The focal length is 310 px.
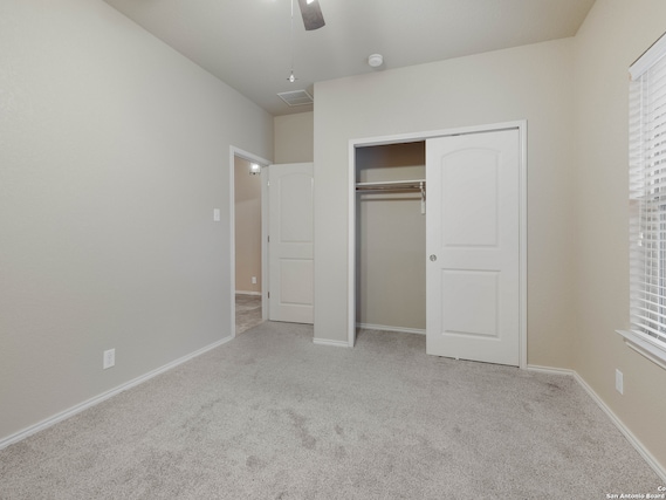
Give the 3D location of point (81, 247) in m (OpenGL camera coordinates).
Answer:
(-1.66, 0.02, -2.01)

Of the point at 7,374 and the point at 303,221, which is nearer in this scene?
the point at 7,374

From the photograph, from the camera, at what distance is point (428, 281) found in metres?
2.91

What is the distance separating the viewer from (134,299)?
7.73 ft

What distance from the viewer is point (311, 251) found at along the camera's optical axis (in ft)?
12.9

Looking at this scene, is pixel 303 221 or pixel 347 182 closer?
pixel 347 182

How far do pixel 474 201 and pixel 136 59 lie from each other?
2.99 metres

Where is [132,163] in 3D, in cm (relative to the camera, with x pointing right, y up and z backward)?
(-153, 66, -235)

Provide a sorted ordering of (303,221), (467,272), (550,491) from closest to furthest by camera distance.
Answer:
(550,491)
(467,272)
(303,221)

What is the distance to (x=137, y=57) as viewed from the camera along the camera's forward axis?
237 centimetres

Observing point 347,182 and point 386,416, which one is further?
point 347,182

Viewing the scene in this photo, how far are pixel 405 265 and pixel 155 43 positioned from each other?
10.5 ft

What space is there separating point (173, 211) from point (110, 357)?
1.24m

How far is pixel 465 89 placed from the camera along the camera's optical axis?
2.73 metres

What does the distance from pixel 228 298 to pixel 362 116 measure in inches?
93.0

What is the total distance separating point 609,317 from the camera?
194 centimetres

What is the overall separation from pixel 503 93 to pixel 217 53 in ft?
8.29

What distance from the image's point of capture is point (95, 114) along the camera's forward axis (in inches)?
82.5

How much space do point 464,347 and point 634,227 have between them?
1.58 m

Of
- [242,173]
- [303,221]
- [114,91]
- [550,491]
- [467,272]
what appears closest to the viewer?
[550,491]

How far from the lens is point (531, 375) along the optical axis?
2483 millimetres

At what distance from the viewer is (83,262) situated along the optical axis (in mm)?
2025

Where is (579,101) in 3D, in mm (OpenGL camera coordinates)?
(1887, 1135, -2341)
